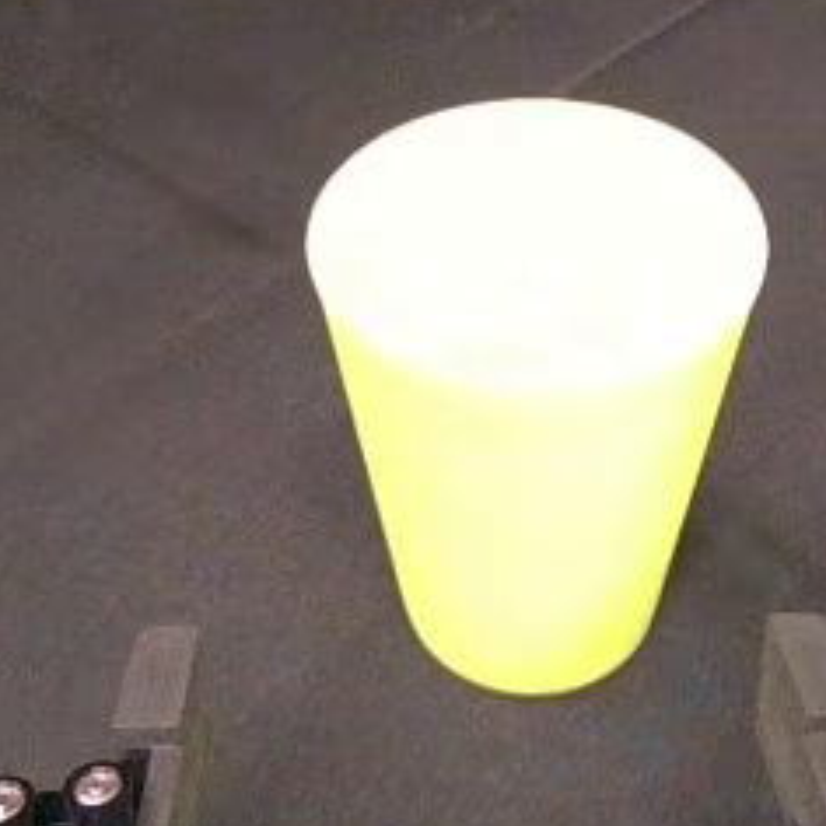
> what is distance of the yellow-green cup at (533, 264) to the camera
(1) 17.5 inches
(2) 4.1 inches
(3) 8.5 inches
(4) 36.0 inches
3
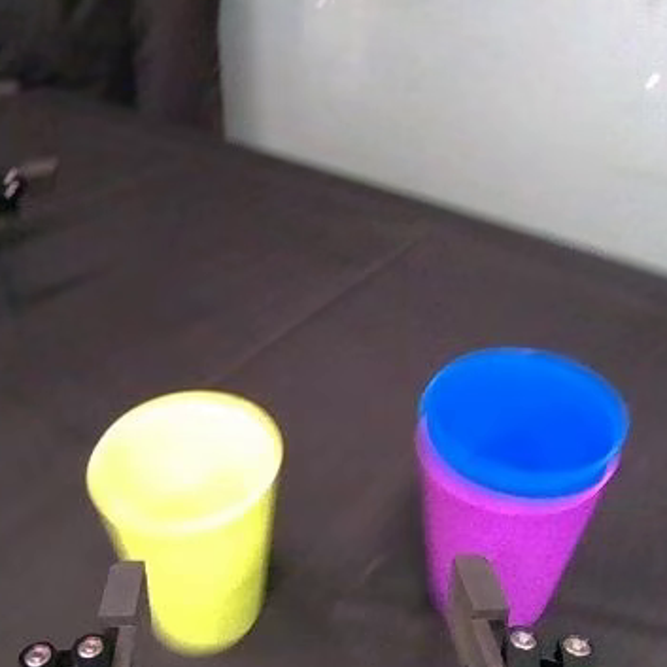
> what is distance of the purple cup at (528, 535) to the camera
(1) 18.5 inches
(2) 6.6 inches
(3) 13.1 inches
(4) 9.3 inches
4
